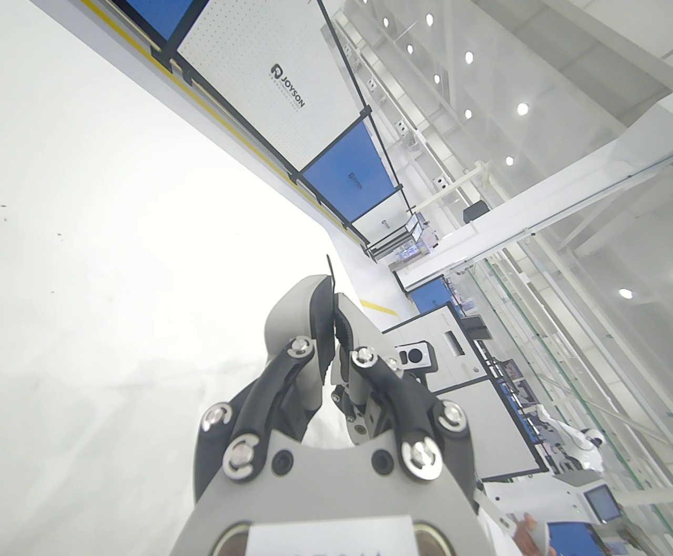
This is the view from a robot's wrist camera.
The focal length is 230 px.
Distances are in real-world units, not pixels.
<question>How much is the distance from pixel [498, 304] to pixel [125, 397]?</question>
<answer>~5.118 m</answer>
<question>Tell me the distance from the viewpoint to pixel [125, 397].</question>
<answer>~0.165 m</answer>
<question>Find the depth of pixel [128, 218].</question>
<answer>~0.222 m</answer>
<question>At what distance from the camera does pixel [227, 87] appear?</question>
<answer>~1.564 m</answer>
<question>Tell me how far into the scene pixel [112, 210] sits, measured from the camera.</question>
<answer>~0.213 m</answer>
<question>Pixel [533, 91] or pixel [65, 442], farther from camera?</question>
<answer>Pixel [533, 91]</answer>
<question>Guess how far pixel [498, 304] is from the lens.</question>
<answer>~4.157 m</answer>
